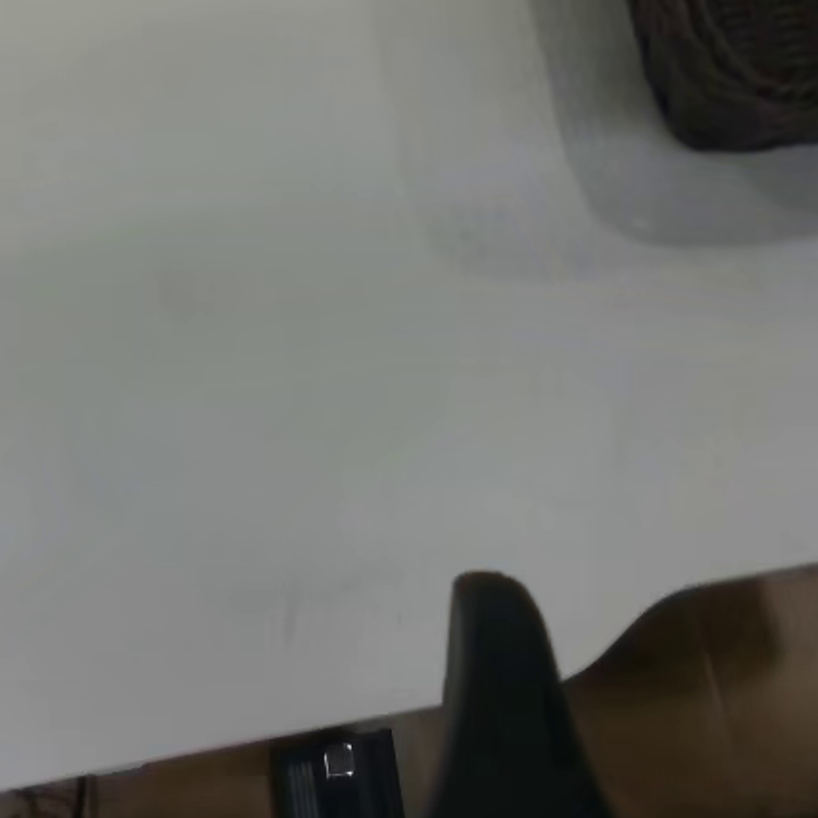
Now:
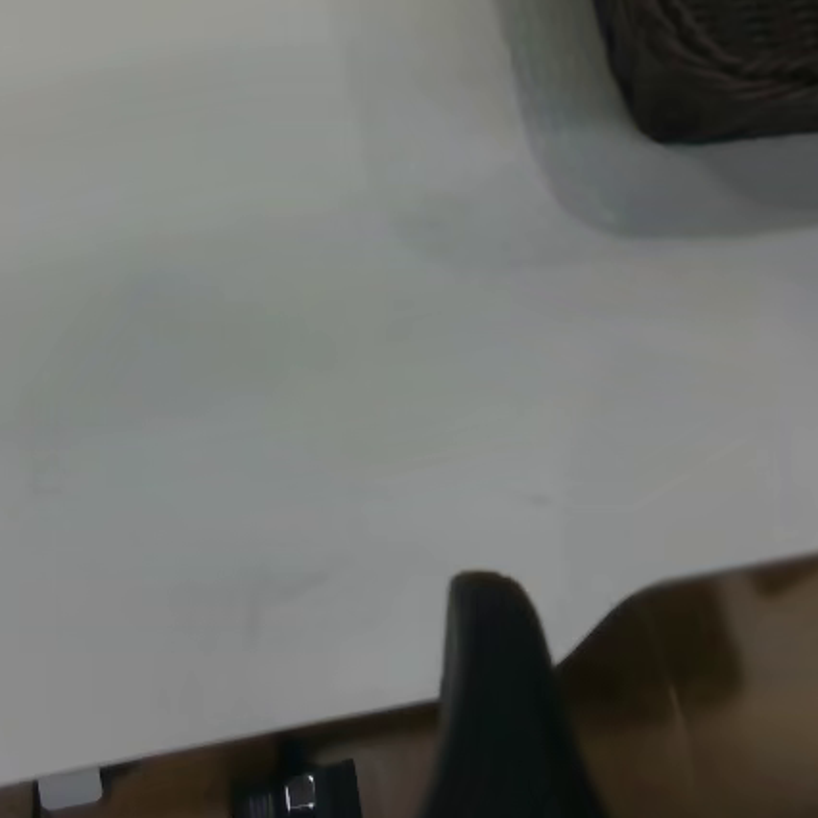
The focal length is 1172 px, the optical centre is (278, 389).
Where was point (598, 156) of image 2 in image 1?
[631, 164]
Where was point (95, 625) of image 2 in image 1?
[132, 629]
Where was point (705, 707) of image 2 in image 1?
[742, 678]
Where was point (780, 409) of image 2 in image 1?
[808, 422]
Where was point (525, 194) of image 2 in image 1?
[557, 203]
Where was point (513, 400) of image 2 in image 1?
[541, 411]
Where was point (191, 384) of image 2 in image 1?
[225, 395]
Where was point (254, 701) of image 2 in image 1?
[284, 706]
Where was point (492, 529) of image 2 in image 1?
[518, 540]
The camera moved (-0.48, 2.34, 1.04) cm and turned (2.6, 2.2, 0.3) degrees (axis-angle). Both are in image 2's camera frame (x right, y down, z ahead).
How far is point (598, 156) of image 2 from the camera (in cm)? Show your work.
Match in image 1: (631, 164)
Lens distortion: small
With the camera's turn undone = (631, 164) rotated by (-2.6, -2.2, -0.3) degrees = (579, 219)
Disparity in y = 219 - 156 = 63 px
Pixels from centre = 219 - 389 = -170 px
Depth = (focal length · move down - pixels from centre · move ahead) / disparity = (1172 · 2.34 - (-170) · 1.04) / 63 = (2742.48 - (-176.8)) / 63 = 2919.28 / 63 = 46.3 cm
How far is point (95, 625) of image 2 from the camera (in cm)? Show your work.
Match in image 1: (132, 629)
Lens distortion: small
With the camera's turn undone = (132, 629) rotated by (-2.6, -2.2, -0.3) degrees = (86, 687)
Disparity in y = 687 - 625 = 62 px
Pixels from centre = 687 - 389 = 298 px
Depth = (focal length · move down - pixels from centre · move ahead) / disparity = (1172 · 2.34 - 298 · 1.04) / 62 = (2742.48 - 309.92) / 62 = 2432.56 / 62 = 39.2 cm
